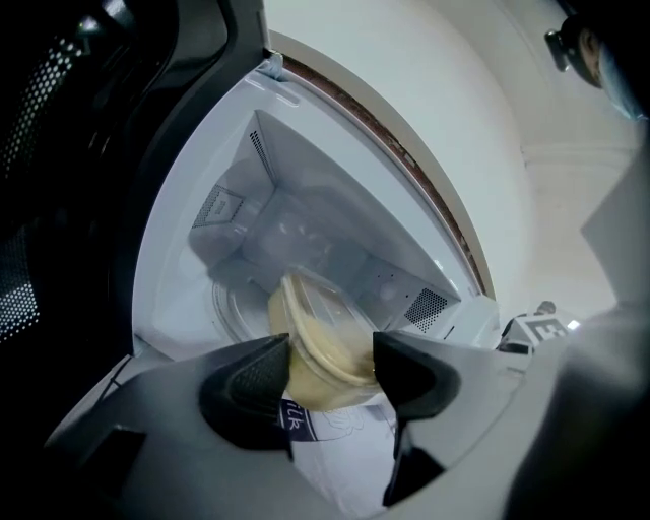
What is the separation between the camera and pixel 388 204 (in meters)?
0.10

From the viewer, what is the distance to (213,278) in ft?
0.60

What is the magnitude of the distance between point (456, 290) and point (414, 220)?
11.7cm

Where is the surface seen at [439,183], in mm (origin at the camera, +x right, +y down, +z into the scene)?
(491, -331, 533)

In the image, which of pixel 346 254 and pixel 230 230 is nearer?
pixel 230 230

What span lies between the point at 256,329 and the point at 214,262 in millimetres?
126

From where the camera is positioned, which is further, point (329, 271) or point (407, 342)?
point (329, 271)

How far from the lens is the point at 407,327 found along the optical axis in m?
0.21

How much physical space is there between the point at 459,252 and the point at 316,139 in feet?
0.54

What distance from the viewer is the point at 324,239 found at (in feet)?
1.23

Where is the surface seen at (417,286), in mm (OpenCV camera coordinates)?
(153, 45, 229)

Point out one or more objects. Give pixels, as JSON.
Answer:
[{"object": "container", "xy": [314, 324]}]

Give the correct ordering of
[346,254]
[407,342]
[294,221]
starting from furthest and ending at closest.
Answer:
[346,254], [294,221], [407,342]

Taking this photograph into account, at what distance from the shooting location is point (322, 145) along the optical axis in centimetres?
7.9

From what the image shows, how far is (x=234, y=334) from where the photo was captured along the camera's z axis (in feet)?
0.43

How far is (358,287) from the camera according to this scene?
14.37 inches

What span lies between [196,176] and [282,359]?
0.389 ft

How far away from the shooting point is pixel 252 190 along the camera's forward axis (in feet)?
0.76
